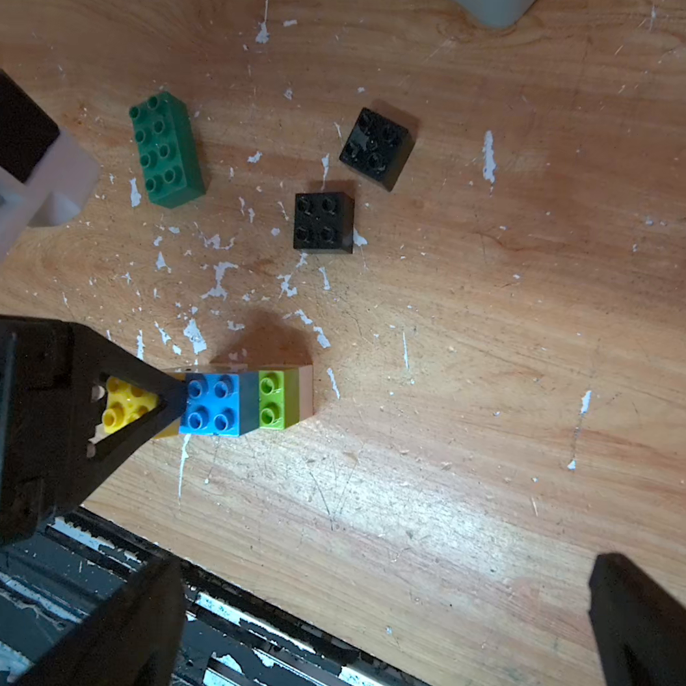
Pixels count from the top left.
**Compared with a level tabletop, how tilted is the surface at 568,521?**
About 0 degrees

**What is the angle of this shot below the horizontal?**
About 69 degrees

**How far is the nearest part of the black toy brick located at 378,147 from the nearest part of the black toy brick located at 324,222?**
About 1.5 cm

